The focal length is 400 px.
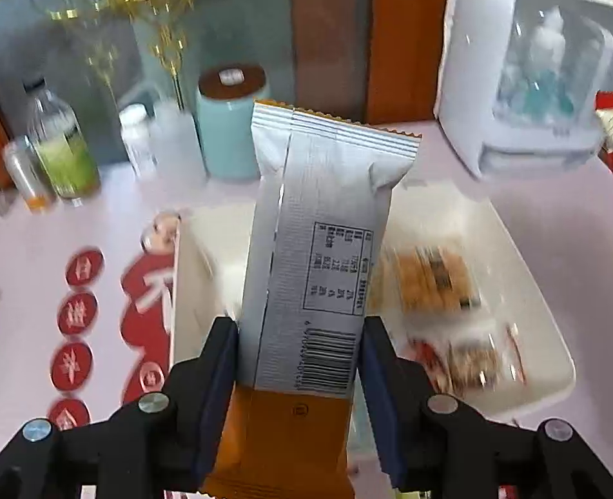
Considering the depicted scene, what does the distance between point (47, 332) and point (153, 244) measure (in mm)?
173

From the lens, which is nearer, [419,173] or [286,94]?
[419,173]

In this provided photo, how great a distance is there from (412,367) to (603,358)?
41.0 cm

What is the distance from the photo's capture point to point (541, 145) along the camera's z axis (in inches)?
17.83

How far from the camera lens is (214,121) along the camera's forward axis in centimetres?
46.0

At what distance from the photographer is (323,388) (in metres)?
0.110

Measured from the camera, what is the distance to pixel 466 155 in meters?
0.514

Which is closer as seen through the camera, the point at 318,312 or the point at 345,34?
the point at 318,312

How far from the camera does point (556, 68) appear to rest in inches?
16.16

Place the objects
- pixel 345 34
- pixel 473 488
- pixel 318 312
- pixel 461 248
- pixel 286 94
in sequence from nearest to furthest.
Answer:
pixel 473 488, pixel 318 312, pixel 461 248, pixel 345 34, pixel 286 94

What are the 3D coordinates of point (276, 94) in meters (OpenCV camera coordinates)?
(-0.047, -0.244, 0.593)

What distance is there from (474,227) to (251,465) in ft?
1.224

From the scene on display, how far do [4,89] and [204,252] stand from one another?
16.97 inches

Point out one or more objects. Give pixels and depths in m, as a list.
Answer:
- upright silver-and-orange wafer pack (314,283): 0.110 m
- white bin (539,308): 0.305 m
- pink worktop (49,256): 0.453 m

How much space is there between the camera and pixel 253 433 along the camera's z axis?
10.8 cm

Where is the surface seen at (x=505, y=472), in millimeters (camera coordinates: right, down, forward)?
(42, 48, 67)

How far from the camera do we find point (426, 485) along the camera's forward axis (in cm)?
7.0

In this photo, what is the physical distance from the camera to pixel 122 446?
6.4 cm
